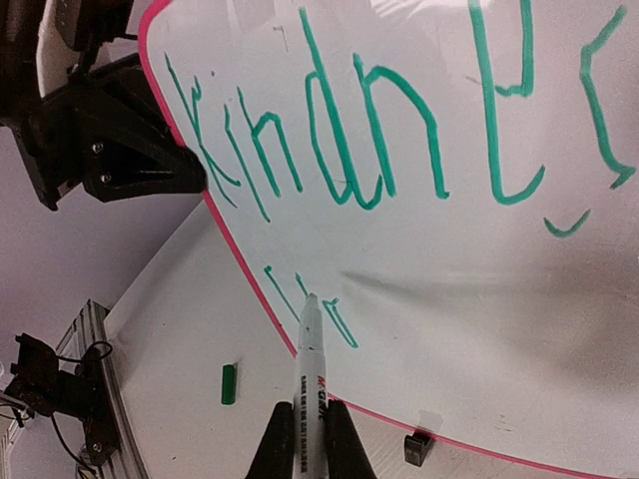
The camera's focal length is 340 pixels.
Query: I'm trying to figure out if point 529,450 or the pen near 307,349 is closer to the camera. Which?
Result: The pen near 307,349
Query: ok so point 396,294 and point 549,292, which one is further away from the camera in this shot
Result: Point 396,294
Query: Seen from the camera, which is farther off, point 173,246 or point 586,54?
Result: Point 173,246
Query: Which one is more distant from the lens: point 200,385 or point 121,386?
Result: Point 121,386
Query: Report the point-to-point distance between point 586,54 and the pen near 307,349. No need to be exact. Say it as you would aloud.
Result: One hundred thirteen millimetres
